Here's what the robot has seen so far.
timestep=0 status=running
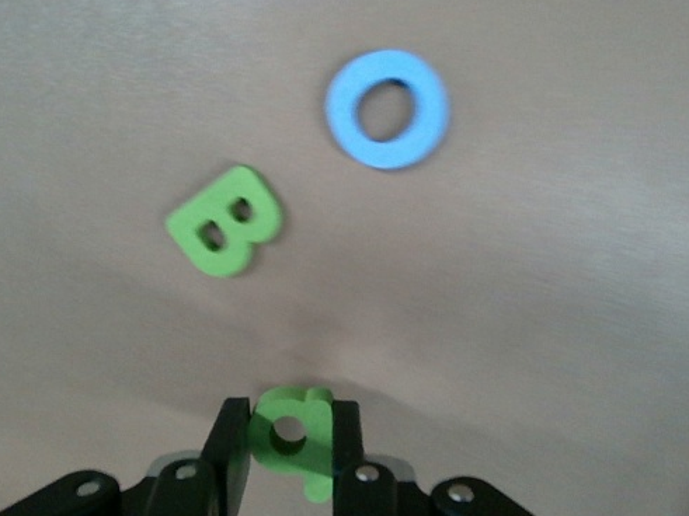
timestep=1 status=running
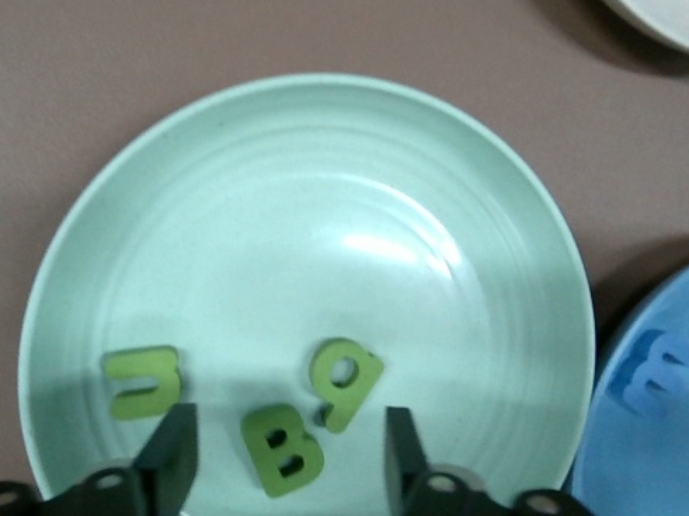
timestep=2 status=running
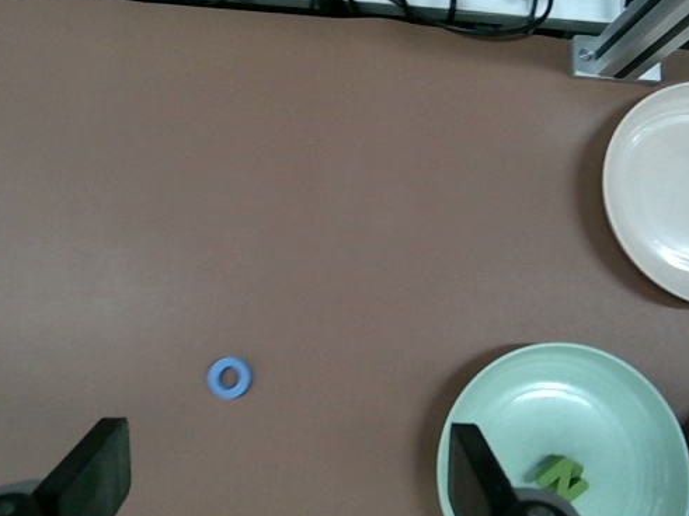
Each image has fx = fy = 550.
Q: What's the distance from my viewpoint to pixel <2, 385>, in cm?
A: 42.8 cm.
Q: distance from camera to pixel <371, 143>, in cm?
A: 47.7 cm.
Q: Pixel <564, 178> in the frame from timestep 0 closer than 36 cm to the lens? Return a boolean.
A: True
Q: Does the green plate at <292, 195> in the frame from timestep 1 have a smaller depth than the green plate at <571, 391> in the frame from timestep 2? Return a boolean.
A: True
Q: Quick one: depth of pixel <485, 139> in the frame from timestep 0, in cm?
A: 16.2 cm.
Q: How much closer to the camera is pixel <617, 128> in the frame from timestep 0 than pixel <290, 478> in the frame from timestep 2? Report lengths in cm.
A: 27.2 cm.
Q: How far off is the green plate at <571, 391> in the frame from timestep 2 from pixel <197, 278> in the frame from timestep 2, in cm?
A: 32.2 cm.
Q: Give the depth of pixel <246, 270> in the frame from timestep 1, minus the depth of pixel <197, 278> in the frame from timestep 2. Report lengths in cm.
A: -25.4 cm.
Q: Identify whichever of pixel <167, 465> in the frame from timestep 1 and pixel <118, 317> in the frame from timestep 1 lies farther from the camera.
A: Pixel <118, 317> in the frame from timestep 1.
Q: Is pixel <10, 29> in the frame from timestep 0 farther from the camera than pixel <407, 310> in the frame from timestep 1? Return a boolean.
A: False
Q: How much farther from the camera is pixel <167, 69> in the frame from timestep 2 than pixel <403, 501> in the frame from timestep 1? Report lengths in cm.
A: 35.3 cm.
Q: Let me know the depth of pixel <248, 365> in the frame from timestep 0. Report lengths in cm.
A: 17.6 cm.
